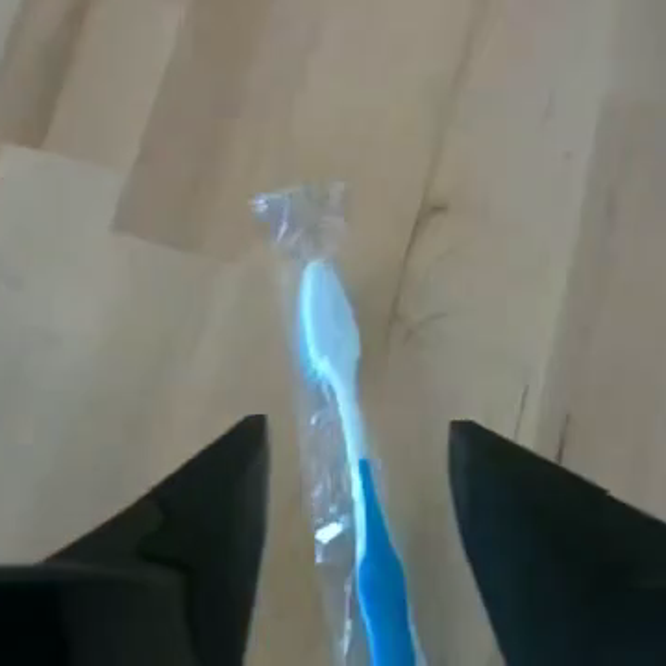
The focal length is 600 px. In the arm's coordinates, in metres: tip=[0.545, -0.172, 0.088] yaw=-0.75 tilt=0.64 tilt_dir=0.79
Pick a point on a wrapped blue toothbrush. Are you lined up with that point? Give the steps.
Wrapped blue toothbrush: pixel (343, 485)
Going straight down, the gripper lands at: (340, 465)
Offset right in the picture ≈ 0.001 m
Offset up in the picture ≈ -0.005 m
Picture right, in the arm's axes = (cos(yaw), sin(yaw)) = (cos(-0.75), sin(-0.75)) = (0.732, -0.682)
Picture up, in the arm's axes = (-sin(yaw), cos(yaw)) = (0.682, 0.732)
Move = offset right × picture right + offset up × picture up = 0.001 × (0.732, -0.682) + (-0.005) × (0.682, 0.732) = (-0.003, -0.004) m
Target = tip + move = (0.545, -0.172) + (-0.003, -0.004) = (0.542, -0.176) m
Distance to move = √((-0.003)² + (-0.004)²) = 0.005 m
Lined up (within 0.02 m)? 0.005 < 0.02, so yes
